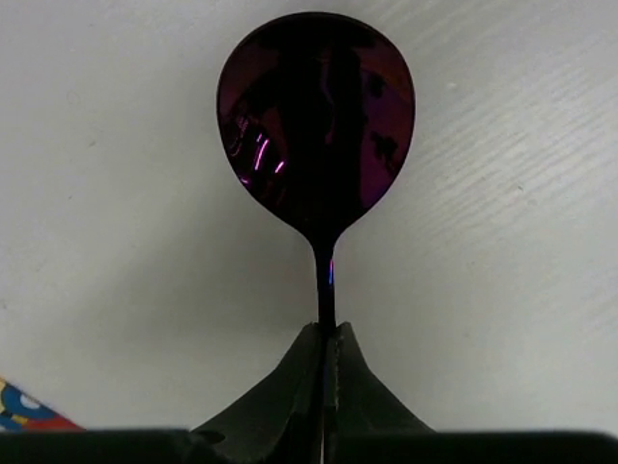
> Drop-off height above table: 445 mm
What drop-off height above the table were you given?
The drop-off height is 445 mm above the table.
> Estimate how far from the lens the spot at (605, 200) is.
0.139 meters
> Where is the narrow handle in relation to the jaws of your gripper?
Between the jaws
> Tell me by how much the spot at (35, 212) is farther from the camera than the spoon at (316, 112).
0.029 meters
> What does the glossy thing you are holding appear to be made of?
Shiny metal
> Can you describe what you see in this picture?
A shiny dark purple spoon is held in a dark gripper above a pale surface, with part of a colourful item at the lower left edge.
